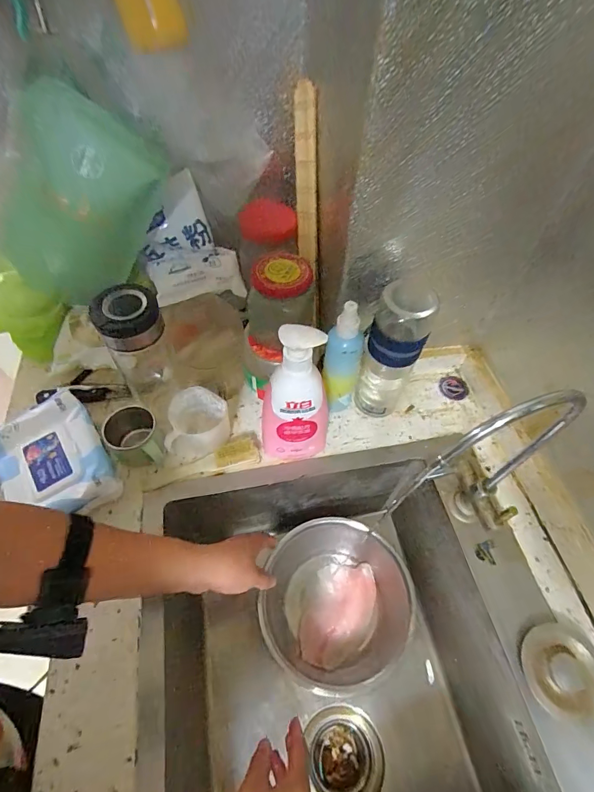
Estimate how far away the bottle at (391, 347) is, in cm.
49.8
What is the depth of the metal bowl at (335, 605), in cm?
56.5
